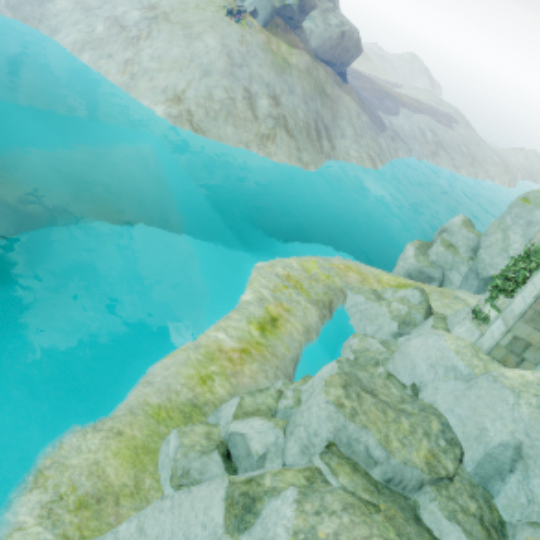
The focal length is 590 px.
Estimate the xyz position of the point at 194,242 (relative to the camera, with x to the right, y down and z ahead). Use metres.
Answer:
(-3.54, -1.36, 26.75)

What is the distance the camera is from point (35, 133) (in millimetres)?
29724

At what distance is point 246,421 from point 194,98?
26.6m

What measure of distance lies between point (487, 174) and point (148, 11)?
4808cm

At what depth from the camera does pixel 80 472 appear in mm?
13335

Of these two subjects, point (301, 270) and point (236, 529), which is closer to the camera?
point (236, 529)

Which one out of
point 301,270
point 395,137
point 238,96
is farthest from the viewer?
point 395,137

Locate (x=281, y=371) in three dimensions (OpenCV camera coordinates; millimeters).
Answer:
(201, 3182, 20408)

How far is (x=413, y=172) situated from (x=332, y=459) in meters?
50.8

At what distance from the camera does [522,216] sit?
29977mm

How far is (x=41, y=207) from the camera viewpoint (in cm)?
2873

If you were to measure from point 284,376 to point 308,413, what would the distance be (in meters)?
7.51

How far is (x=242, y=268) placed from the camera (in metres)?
26.4

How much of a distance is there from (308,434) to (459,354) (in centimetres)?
508

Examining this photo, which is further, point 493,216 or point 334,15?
point 493,216

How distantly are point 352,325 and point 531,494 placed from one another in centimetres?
1337

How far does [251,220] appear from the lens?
36.6 metres

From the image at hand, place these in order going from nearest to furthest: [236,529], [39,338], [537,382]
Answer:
[236,529], [537,382], [39,338]

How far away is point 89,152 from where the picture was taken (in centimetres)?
3224

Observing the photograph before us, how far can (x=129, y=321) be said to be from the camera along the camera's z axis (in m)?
20.0

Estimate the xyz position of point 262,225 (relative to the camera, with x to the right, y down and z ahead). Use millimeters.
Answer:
(-651, -2976, 37658)

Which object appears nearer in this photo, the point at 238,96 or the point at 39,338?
the point at 39,338

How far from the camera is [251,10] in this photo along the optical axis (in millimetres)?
41430
